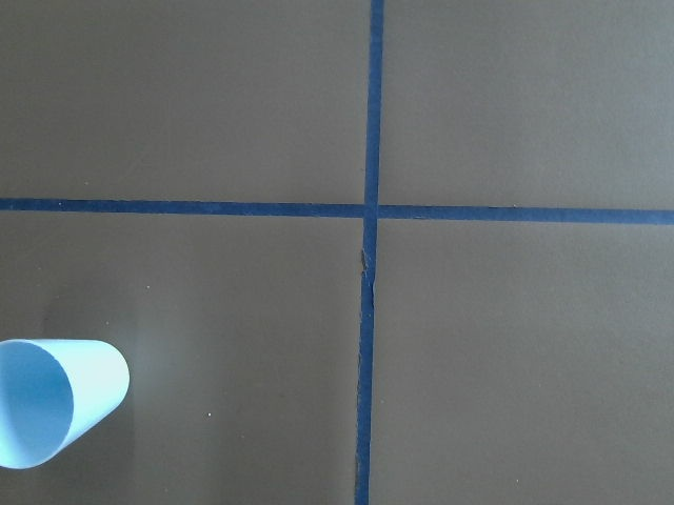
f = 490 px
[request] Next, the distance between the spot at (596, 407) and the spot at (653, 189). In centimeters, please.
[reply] About 16.2 cm.
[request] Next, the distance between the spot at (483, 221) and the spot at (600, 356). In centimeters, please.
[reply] About 12.7 cm.
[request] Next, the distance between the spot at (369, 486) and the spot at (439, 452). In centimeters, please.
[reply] About 5.7 cm.
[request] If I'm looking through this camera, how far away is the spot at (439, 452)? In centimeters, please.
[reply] About 35.4 cm.
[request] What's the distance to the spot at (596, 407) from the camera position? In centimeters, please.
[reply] About 34.6 cm.
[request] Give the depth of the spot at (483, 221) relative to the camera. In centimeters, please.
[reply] About 36.0 cm.
